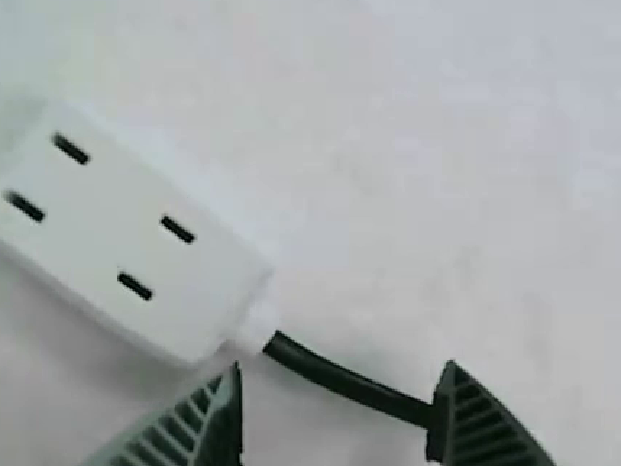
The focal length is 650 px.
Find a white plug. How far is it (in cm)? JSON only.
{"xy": [91, 210], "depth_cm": 11.5}
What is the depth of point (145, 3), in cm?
13.7
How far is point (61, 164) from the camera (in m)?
0.116
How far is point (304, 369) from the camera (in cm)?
13.4
